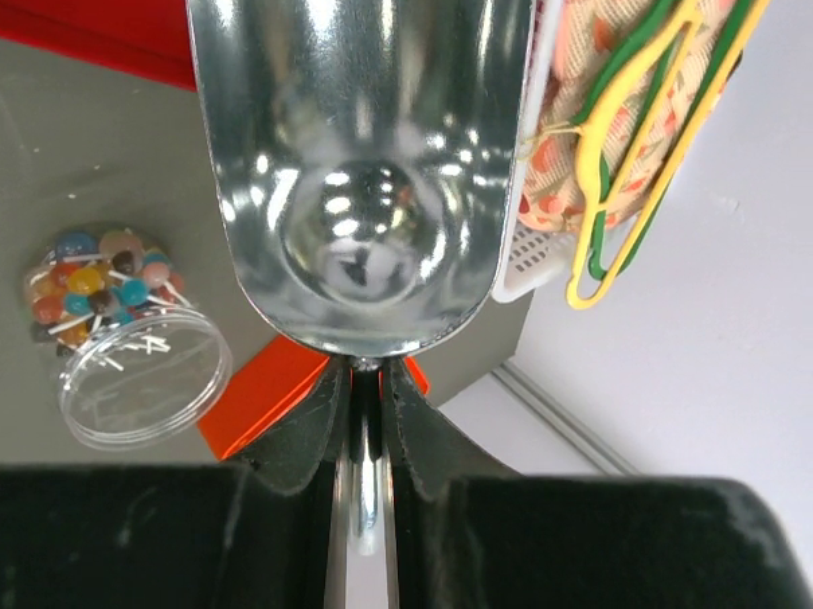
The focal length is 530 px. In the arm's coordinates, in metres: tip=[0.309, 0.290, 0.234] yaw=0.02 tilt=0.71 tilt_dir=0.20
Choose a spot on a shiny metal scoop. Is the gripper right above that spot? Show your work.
Shiny metal scoop: at (360, 85)
Spot straight below the gripper: (101, 108)
Error right in the picture: about 0.001 m
Error up in the picture: about 0.078 m
Picture right, in the arm's axes = (cos(yaw), sin(yaw)) = (cos(0.02), sin(0.02)) = (1.000, 0.020)
Picture up, in the arm's axes = (-sin(yaw), cos(yaw)) = (-0.020, 1.000)
Move = error right * picture right + error up * picture up = 0.001 * (1.000, 0.020) + 0.078 * (-0.020, 1.000) = (-0.001, 0.078) m
New position = tip + move = (0.309, 0.290) + (-0.001, 0.078) = (0.308, 0.368) m
Distance to move = sqrt((-0.001)^2 + 0.078^2) = 0.078 m
Lined up (within 0.02 m)? 0.078 >= 0.02, so no
